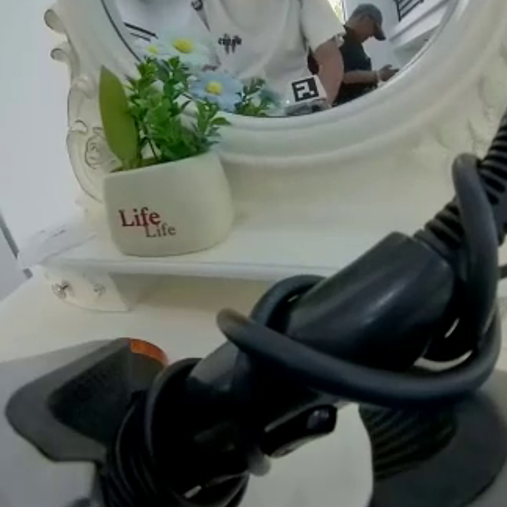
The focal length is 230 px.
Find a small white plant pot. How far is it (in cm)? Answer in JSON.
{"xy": [167, 209], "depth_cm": 18.2}
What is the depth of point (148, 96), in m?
0.181
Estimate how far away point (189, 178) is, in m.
0.181
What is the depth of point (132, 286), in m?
0.273
